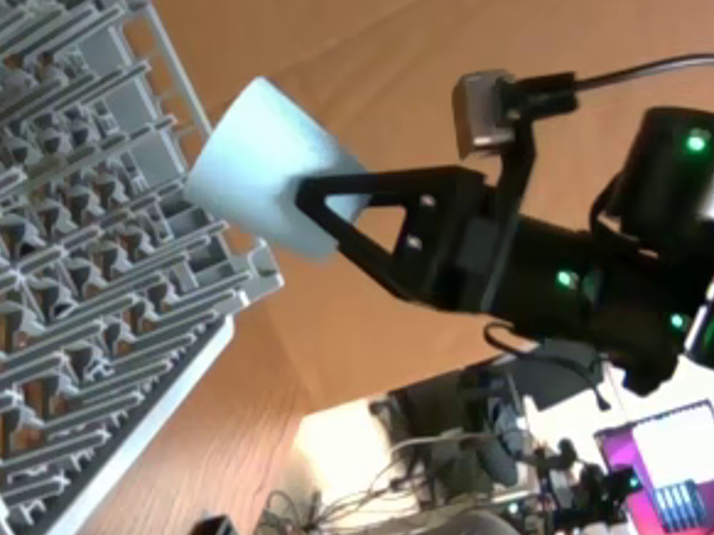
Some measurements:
the spot at column 406, row 334 further from lens than the spot at column 381, row 440
=> No.
Tell me if the spot at column 587, row 123 is beyond 1800 mm from the camera.
=> No.
Camera distance of the spot at column 310, row 268? Tell me briefly.
=> About 995 mm from the camera.
